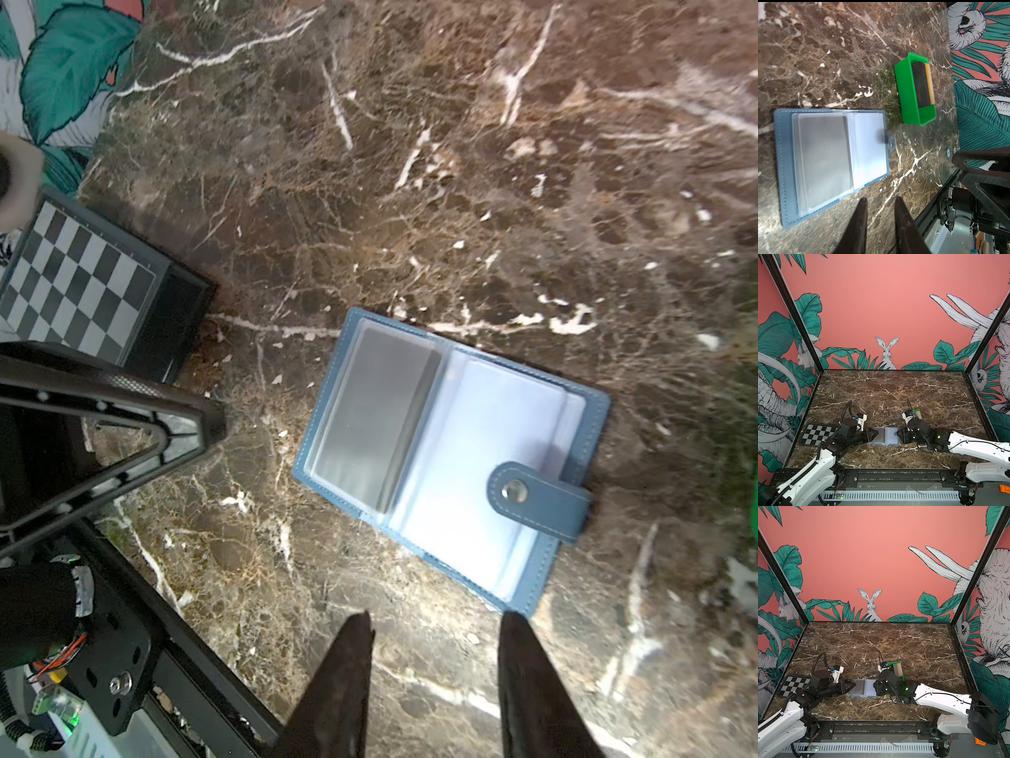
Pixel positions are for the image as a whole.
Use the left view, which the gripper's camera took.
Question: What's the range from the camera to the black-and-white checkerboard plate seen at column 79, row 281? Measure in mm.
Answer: Depth: 353 millimeters.

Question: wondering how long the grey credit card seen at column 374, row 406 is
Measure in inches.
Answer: Approximately 3.5 inches.

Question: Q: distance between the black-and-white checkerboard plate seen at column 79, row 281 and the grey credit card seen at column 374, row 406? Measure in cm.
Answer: Straight line: 30.0 centimeters.

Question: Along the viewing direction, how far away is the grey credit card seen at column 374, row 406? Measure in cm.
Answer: Around 23.9 centimeters.

